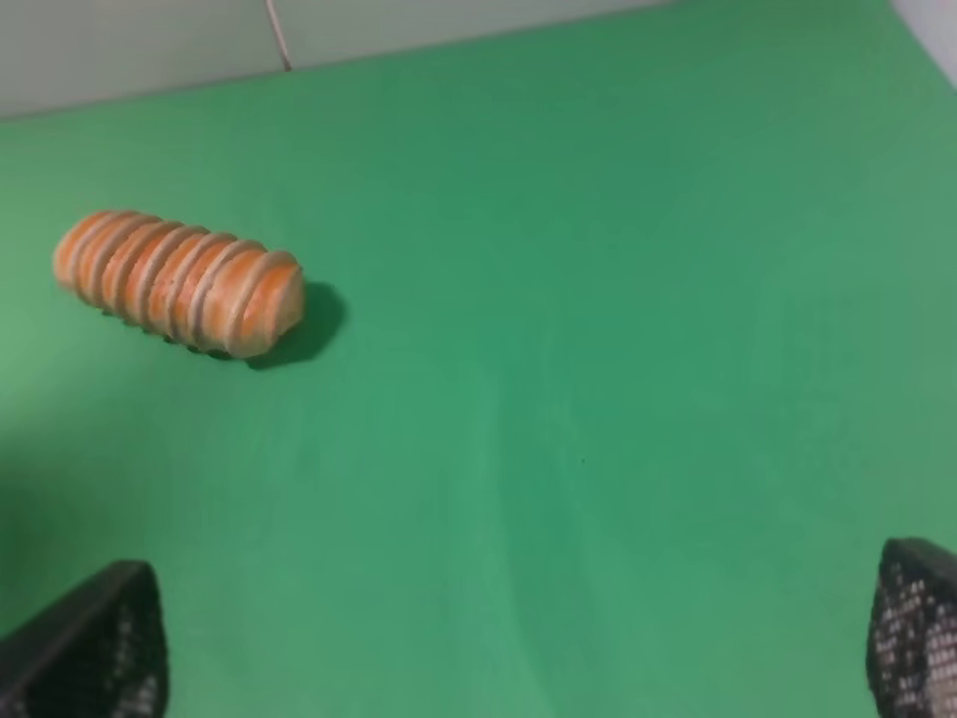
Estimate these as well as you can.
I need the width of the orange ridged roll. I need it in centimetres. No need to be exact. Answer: 6
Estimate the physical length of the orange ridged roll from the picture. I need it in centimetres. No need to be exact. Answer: 14
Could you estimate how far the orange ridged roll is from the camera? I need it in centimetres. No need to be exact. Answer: 44
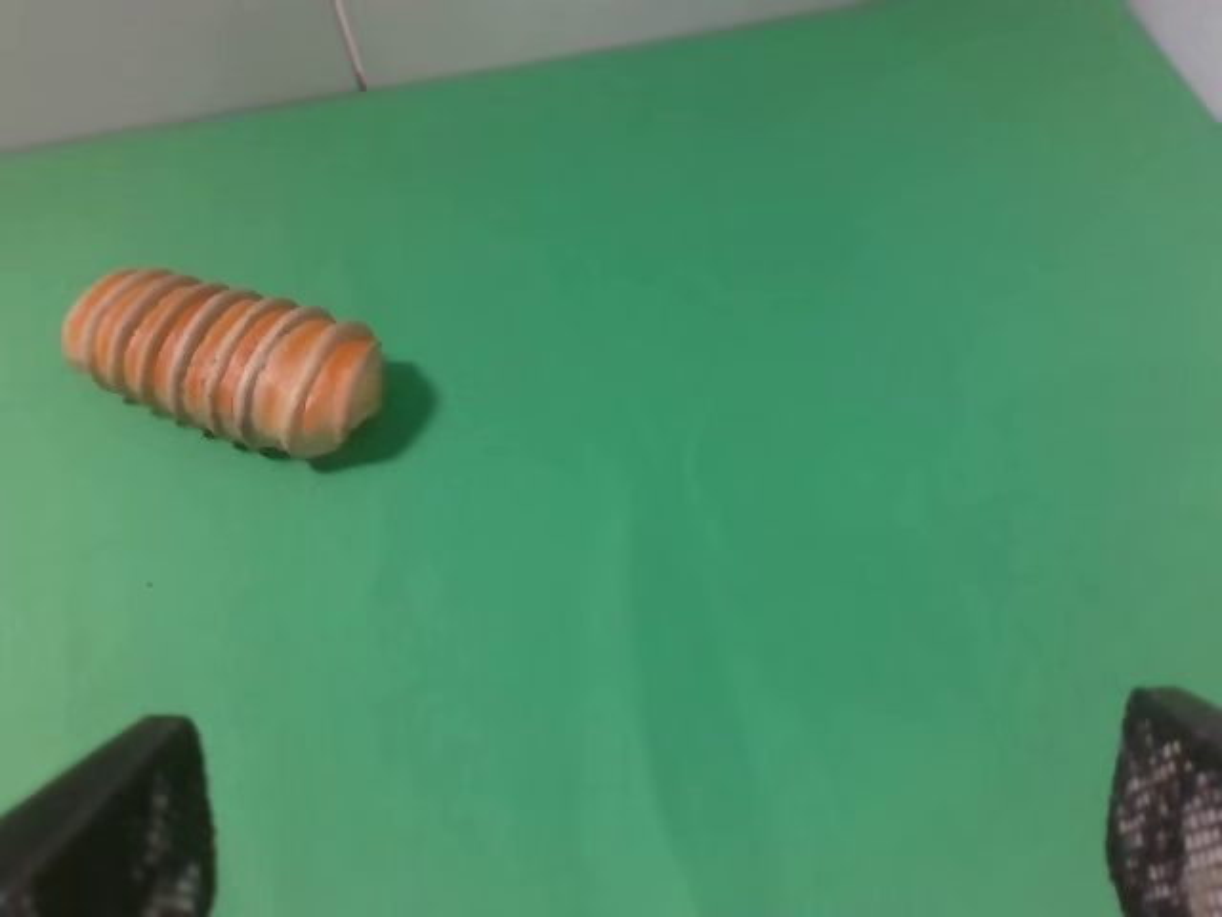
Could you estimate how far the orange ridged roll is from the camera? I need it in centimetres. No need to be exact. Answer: 44
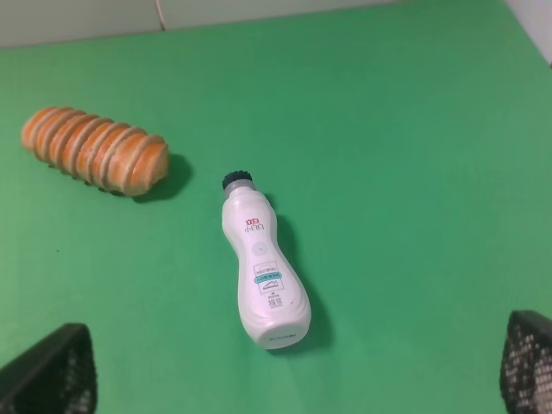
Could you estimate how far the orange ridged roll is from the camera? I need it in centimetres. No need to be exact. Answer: 44
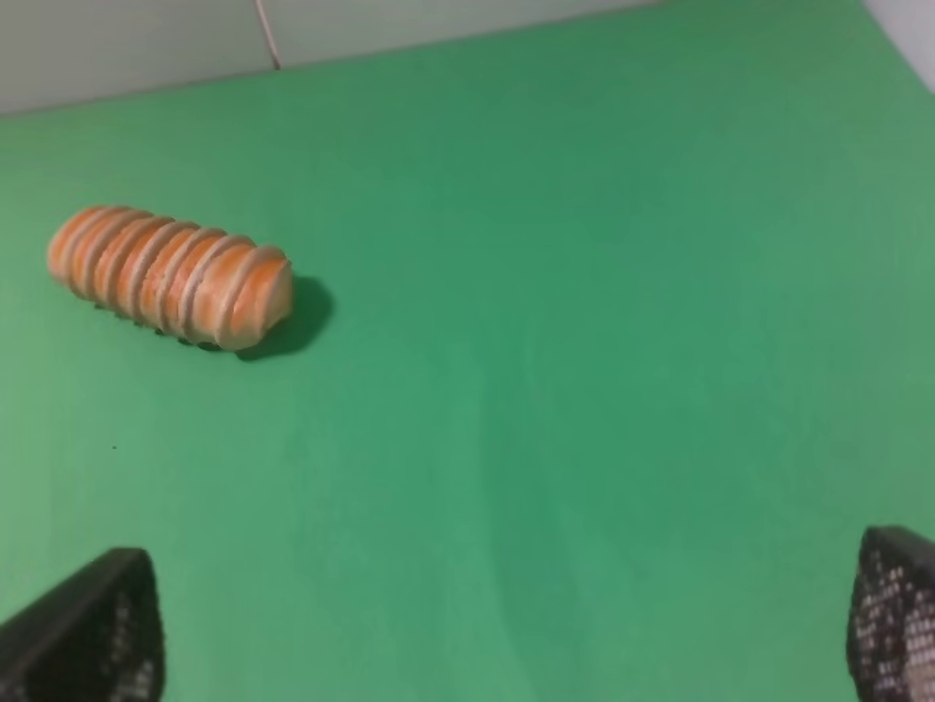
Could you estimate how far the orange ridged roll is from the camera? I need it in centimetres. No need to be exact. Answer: 44
